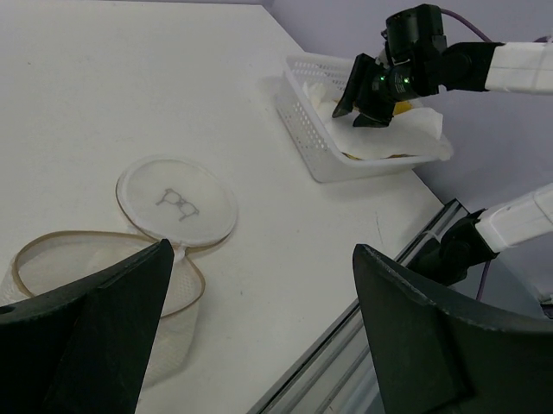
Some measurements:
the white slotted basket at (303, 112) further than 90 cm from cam no
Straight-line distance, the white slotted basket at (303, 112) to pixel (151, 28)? approx 34.3 cm
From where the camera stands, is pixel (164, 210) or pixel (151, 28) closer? Pixel (164, 210).
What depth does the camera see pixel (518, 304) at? 70.8 cm, roughly.
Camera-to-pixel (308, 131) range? Looks like 58.3 cm.
